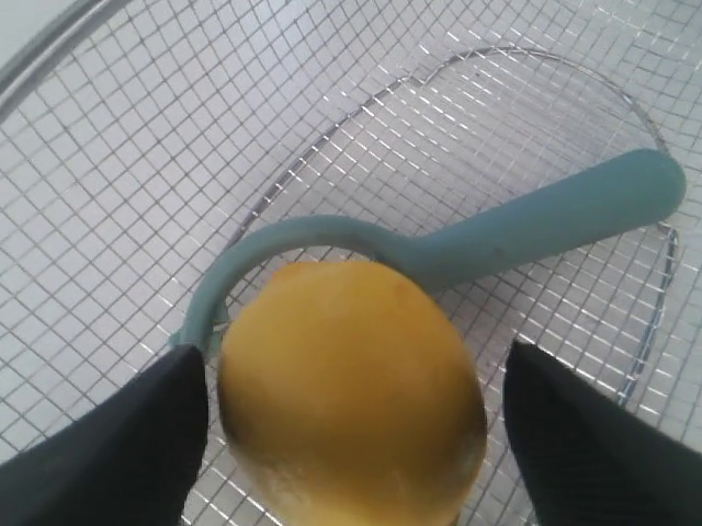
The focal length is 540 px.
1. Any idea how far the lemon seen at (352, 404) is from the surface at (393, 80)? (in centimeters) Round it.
14 centimeters
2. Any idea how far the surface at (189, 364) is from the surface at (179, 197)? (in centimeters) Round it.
8 centimeters
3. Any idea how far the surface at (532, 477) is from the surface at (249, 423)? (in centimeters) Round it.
5 centimeters
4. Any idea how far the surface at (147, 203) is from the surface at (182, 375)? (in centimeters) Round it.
8 centimeters
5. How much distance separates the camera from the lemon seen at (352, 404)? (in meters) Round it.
0.09 meters
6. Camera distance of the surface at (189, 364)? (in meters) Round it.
0.11 meters
